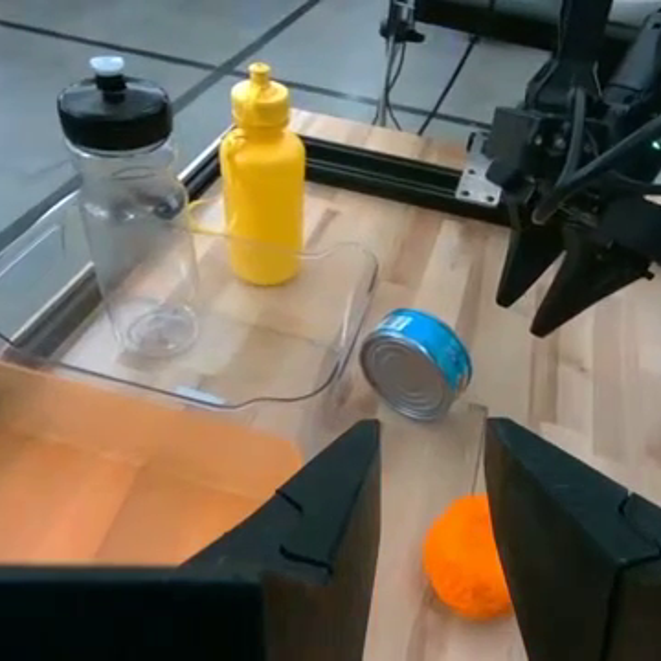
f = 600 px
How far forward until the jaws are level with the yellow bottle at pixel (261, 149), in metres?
0.416 metres.
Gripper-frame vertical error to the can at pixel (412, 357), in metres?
Down: 0.107 metres.
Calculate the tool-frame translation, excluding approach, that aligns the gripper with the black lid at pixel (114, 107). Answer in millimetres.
Left: 176 millimetres and up: 63 millimetres.
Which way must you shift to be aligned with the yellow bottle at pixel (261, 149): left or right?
Left.
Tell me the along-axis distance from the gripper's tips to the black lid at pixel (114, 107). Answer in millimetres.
293 millimetres.
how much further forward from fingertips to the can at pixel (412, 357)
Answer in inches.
12.0 inches.
